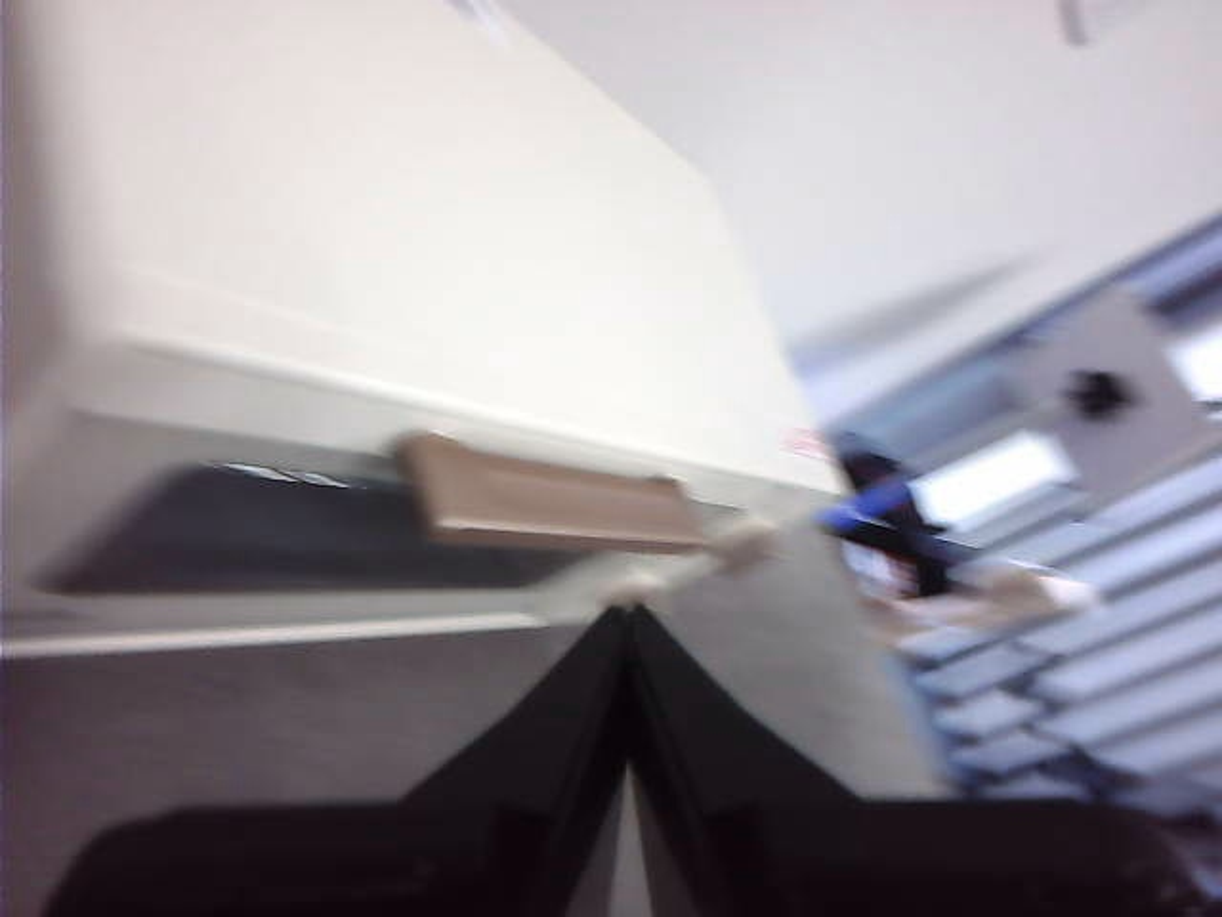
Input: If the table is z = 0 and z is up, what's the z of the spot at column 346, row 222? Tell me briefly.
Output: Relative to the table, the height of the spot at column 346, row 222 is 0 millimetres.
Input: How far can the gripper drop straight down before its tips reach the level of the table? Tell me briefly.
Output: The tool tip's height over the table is 58 millimetres.
